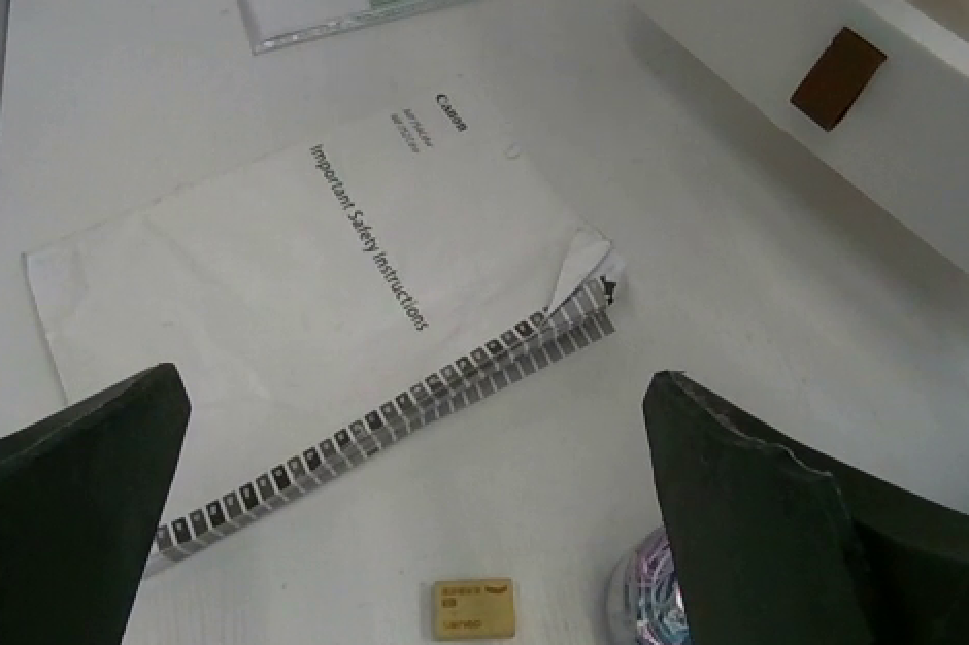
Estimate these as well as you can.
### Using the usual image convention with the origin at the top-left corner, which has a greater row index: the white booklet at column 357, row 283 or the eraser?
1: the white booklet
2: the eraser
2

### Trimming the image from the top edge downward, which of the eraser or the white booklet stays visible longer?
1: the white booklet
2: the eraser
2

